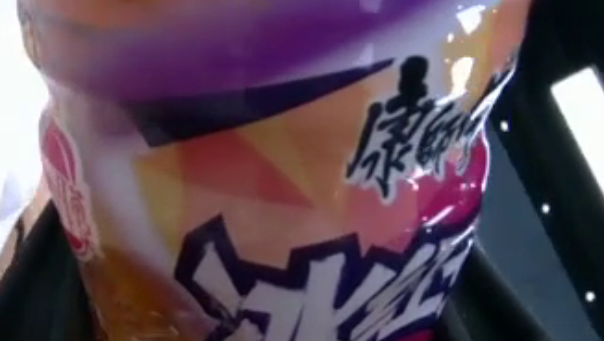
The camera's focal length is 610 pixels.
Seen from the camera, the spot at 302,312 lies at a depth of 3 inches.
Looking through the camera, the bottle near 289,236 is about 3 inches away.
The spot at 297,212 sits 3 inches from the camera.
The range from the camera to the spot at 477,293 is 4 inches.
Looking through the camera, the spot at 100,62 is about 2 inches away.
